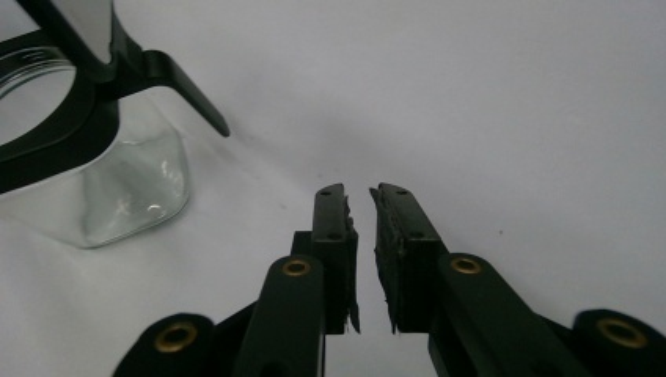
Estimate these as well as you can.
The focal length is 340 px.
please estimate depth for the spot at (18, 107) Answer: 10.1 inches
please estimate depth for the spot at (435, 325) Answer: 2.9 inches
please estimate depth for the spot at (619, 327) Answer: 2.2 inches
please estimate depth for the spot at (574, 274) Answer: 6.2 inches
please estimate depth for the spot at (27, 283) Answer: 7.4 inches
